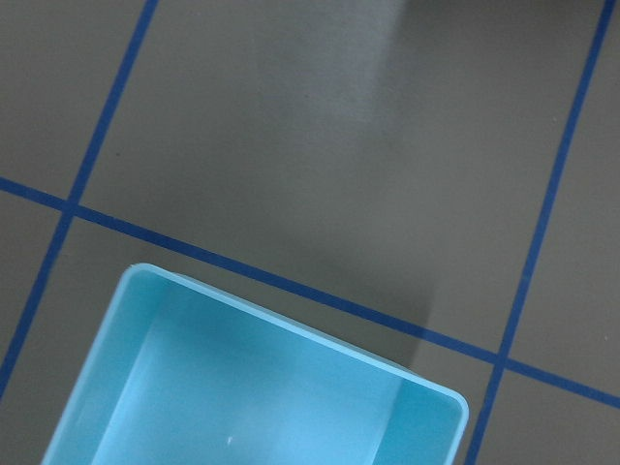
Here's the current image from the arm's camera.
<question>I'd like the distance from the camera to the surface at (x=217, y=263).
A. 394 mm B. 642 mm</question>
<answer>A</answer>
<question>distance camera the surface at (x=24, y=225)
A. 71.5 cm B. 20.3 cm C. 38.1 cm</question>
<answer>C</answer>
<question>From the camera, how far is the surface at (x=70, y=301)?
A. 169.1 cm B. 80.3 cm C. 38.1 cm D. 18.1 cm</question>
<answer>C</answer>
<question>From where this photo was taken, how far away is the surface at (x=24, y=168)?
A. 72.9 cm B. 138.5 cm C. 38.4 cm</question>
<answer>C</answer>
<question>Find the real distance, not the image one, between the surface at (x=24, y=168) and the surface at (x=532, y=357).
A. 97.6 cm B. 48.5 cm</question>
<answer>B</answer>
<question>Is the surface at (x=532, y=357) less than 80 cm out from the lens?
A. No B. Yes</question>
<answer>B</answer>
